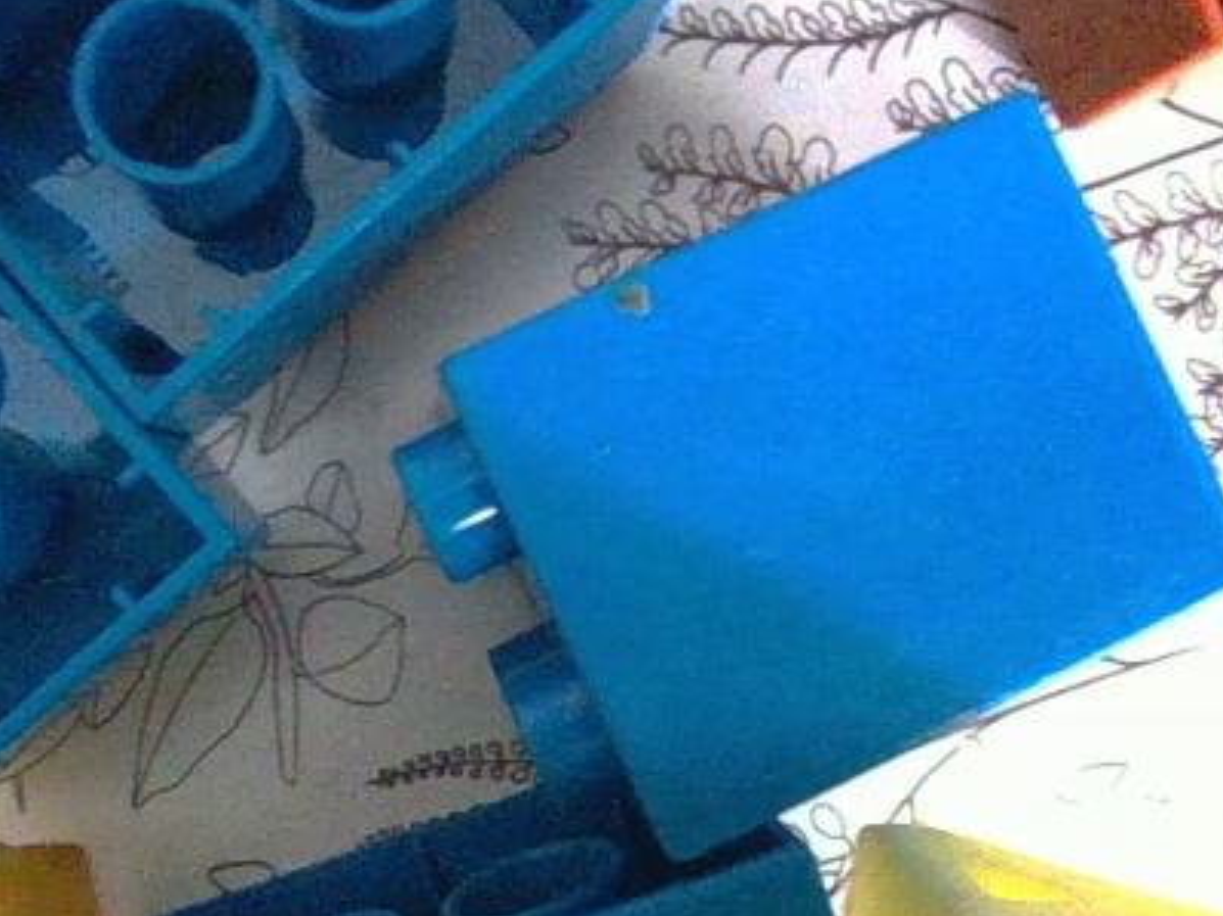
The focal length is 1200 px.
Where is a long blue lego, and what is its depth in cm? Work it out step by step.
Location: (884, 470)
Opposite edges: (554, 616), (1145, 331)
Size in the image = √((1145 - 554)² + (616 - 331)²) = 656 px
Actual size ≈ 3.8 cm
Depth = focal length · actual size / size in the image = 1200 · 3.8 / 656 = 7.0 cm
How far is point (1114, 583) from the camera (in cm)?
6.7
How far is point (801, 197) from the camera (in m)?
0.068
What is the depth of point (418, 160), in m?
0.077
